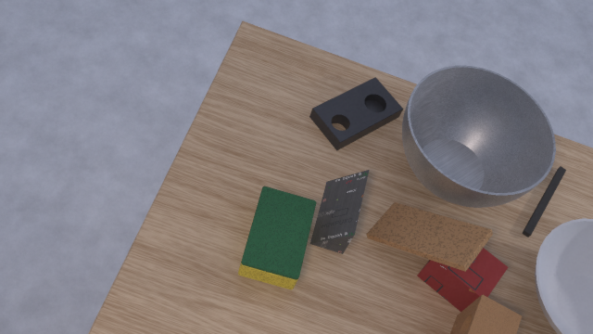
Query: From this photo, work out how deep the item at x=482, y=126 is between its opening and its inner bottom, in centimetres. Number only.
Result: 9.0
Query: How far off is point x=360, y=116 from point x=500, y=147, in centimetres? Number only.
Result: 17.7
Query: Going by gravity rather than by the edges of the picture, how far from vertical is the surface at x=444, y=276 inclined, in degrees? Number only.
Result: 0
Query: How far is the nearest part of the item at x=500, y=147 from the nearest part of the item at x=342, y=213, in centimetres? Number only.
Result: 4.7
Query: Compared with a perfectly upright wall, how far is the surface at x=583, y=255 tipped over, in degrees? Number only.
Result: 49
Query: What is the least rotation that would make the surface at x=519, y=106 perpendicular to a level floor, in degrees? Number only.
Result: 9
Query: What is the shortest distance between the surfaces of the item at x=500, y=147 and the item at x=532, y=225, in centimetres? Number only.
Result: 4.9
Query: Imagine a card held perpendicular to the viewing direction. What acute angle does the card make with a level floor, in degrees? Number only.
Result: 33
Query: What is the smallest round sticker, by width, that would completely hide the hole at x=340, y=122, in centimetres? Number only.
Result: 2.4
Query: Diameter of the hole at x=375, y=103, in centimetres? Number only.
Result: 2.8
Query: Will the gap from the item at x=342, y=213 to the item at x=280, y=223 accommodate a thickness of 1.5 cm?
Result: No
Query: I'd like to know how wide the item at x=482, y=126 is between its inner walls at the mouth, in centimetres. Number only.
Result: 16.8
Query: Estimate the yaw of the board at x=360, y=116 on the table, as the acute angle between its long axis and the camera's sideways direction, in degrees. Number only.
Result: 36
